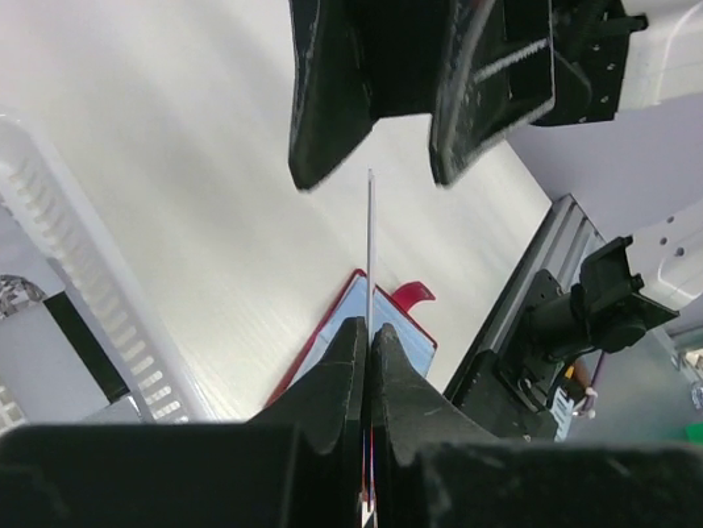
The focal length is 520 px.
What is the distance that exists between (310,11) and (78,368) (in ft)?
0.73

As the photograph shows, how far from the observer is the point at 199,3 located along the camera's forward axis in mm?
464

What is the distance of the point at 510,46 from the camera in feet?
0.61

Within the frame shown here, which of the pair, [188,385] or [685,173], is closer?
[188,385]

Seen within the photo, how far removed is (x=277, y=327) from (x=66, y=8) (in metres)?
0.28

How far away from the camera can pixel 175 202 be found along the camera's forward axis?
1.207 feet

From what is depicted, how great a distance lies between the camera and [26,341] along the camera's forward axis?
0.27 meters

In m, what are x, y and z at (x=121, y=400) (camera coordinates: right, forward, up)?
(-0.129, 0.290, -0.077)

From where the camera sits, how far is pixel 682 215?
1.401ft

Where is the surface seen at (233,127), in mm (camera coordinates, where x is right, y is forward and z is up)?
(-98, 430, 114)

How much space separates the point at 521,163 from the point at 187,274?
0.55 meters

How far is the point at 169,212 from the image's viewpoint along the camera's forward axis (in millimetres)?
361

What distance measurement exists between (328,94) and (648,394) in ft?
2.28

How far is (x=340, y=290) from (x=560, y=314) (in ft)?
0.81

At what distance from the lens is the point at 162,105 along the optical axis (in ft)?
1.29

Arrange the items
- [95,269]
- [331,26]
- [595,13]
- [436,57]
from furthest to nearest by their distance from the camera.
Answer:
1. [95,269]
2. [595,13]
3. [436,57]
4. [331,26]

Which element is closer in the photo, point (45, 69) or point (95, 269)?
point (95, 269)

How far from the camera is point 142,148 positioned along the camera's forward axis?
1.211ft

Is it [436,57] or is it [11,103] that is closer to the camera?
[436,57]

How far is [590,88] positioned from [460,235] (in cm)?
29.6

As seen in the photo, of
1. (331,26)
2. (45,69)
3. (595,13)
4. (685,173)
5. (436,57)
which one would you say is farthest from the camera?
(685,173)

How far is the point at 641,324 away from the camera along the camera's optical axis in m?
0.46

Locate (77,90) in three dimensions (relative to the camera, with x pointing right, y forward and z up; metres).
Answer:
(-0.189, 0.356, 0.119)
